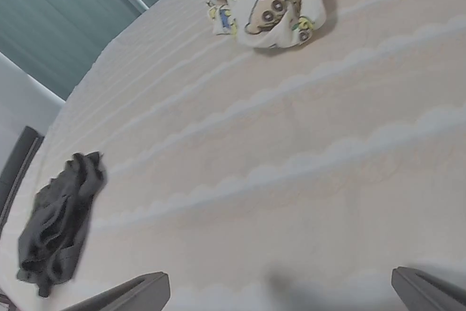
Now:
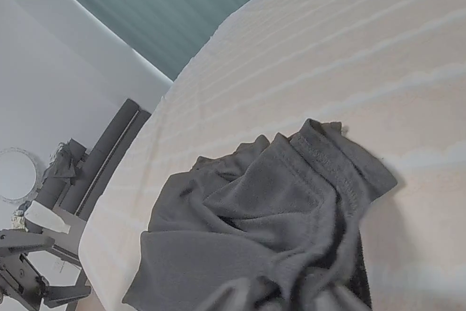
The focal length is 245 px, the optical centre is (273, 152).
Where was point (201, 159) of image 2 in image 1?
[51, 180]
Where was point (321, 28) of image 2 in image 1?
[129, 76]
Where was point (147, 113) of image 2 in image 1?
[42, 140]
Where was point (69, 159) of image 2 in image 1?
out of view
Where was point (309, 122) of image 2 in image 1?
[78, 154]
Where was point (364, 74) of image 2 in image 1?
[122, 118]
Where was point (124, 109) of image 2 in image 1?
[23, 138]
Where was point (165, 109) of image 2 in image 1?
[50, 139]
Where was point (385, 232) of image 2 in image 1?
[96, 204]
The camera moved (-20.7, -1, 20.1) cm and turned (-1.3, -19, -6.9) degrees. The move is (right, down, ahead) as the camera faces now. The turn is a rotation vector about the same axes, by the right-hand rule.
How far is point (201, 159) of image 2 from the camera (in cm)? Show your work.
In image 1: (51, 180)
Lens distortion: too large to triangulate
Depth by eye ≈ 32.4 cm
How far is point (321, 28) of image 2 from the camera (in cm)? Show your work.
In image 1: (129, 76)
Lens distortion: too large to triangulate
Depth by eye ≈ 37.3 cm
